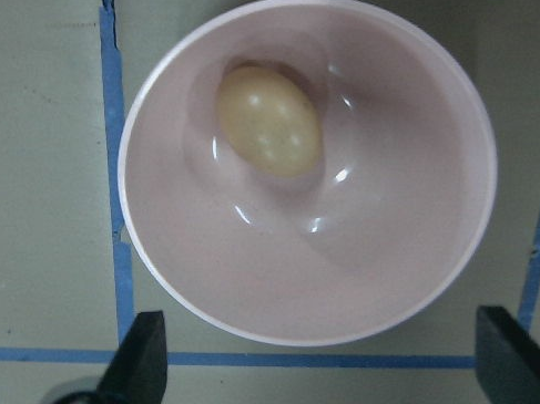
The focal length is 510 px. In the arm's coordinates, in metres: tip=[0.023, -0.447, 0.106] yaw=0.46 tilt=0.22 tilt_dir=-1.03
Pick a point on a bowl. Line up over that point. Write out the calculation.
Bowl: pixel (326, 255)
Spot straight below the gripper: (297, 185)
Gap right in the picture ≈ 0.014 m
Gap up in the picture ≈ -0.033 m
Picture right, in the arm's axes = (cos(yaw), sin(yaw)) = (cos(0.46), sin(0.46)) = (0.896, 0.444)
Picture up, in the arm's axes = (-sin(yaw), cos(yaw)) = (-0.444, 0.896)
Move = gap right × picture right + gap up × picture up = 0.014 × (0.896, 0.444) + (-0.033) × (-0.444, 0.896) = (0.027, -0.023) m
Target = tip + move = (0.023, -0.447) + (0.027, -0.023) = (0.050, -0.470) m
Distance to move = √(0.027² + (-0.023)²) = 0.035 m
Already lined up (within 0.02 m)? 0.035 ≥ 0.02, so no
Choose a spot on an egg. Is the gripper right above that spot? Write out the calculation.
Egg: pixel (270, 122)
Spot straight below the gripper: (297, 185)
Gap right in the picture ≈ -0.014 m
Gap up in the picture ≈ 0.042 m
Picture right, in the arm's axes = (cos(yaw), sin(yaw)) = (cos(0.46), sin(0.46)) = (0.896, 0.444)
Picture up, in the arm's axes = (-sin(yaw), cos(yaw)) = (-0.444, 0.896)
Move = gap right × picture right + gap up × picture up = -0.014 × (0.896, 0.444) + 0.042 × (-0.444, 0.896) = (-0.031, 0.031) m
Target = tip + move = (0.023, -0.447) + (-0.031, 0.031) = (-0.008, -0.416) m
Distance to move = √((-0.031)² + 0.031²) = 0.044 m
Lined up (within 0.02 m)? 0.044 ≥ 0.02, so no
